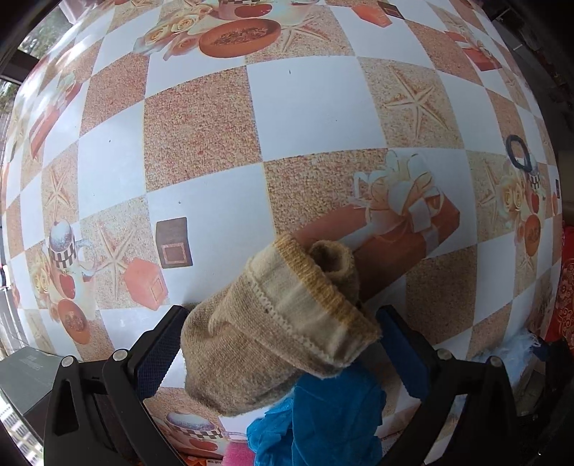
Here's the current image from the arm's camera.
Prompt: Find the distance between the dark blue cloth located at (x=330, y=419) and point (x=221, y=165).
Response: 12.6 cm.

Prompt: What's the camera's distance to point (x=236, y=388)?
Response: 6.5 cm.

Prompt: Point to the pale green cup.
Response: Not in this picture.

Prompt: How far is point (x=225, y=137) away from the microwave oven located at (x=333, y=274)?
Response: Not found.

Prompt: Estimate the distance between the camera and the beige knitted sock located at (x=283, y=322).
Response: 6.6 cm.

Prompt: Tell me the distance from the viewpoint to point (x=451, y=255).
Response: 10.6 cm.

